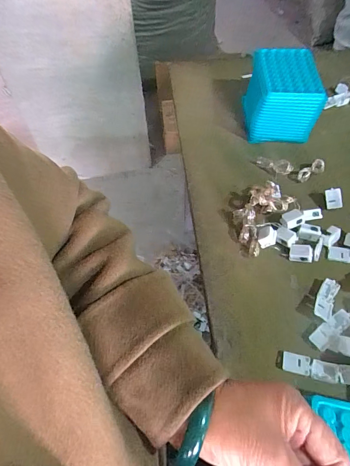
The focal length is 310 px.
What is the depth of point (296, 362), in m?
0.329
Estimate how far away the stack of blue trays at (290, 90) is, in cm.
49.8
